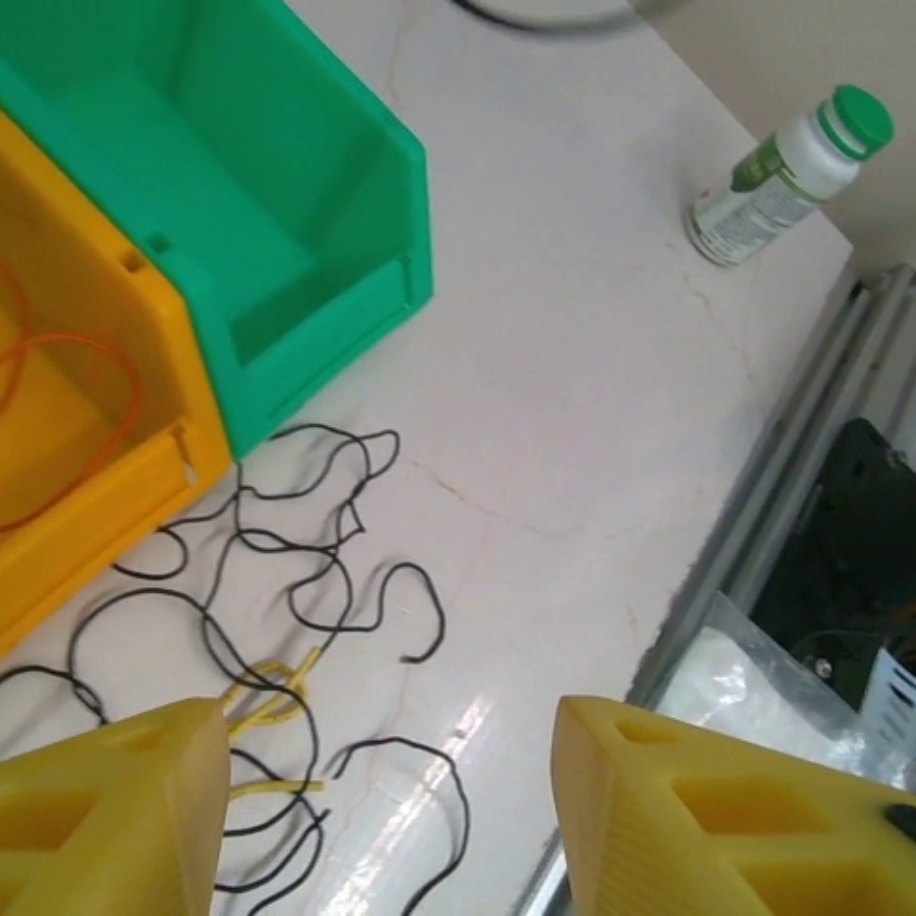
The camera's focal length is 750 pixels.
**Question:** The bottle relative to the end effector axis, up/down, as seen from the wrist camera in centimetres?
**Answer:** The bottle is 3.0 centimeters up.

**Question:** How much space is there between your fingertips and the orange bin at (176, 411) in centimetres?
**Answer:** Around 15.8 centimeters, I'd say.

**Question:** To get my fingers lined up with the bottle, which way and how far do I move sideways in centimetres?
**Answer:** Around 22.1 centimeters to the right.

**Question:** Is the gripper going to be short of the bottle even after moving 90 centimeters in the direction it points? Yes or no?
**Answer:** no

